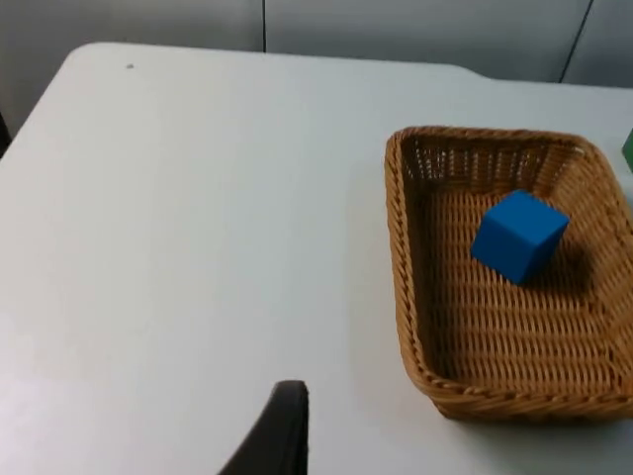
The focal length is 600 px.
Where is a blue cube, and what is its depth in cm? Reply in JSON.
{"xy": [519, 233], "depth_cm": 49.0}
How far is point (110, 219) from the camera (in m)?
0.57
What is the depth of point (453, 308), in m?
0.50
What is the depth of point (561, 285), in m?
0.53
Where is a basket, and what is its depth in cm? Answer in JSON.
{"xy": [497, 350], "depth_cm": 47.7}
